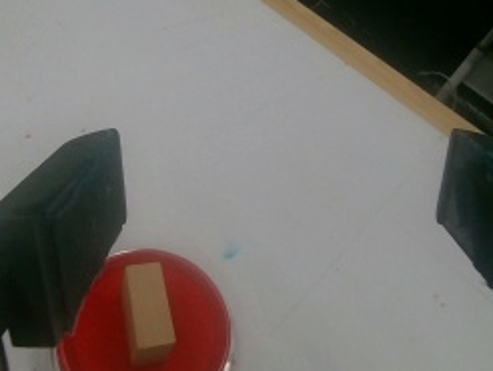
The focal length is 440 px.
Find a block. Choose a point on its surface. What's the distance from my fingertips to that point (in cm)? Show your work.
Where the fingertips would meet: pixel (282, 167), depth: about 11.2 cm
Block: pixel (149, 311), depth: about 17.2 cm
Ahead = object depth - fingertip depth = 17.2 - 11.2 = 6.0 cm
Right of the fingertips: about -4.8 cm
Down from the fingertips: about 6.1 cm
Straight-line distance = sqrt(ahead^2 + right^2 + down^2) = sqrt(6.0^2 + (-4.8)^2 + 6.1^2) = 9.8 cm
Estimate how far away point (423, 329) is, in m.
0.257
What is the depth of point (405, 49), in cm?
178.3
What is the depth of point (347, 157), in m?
0.347
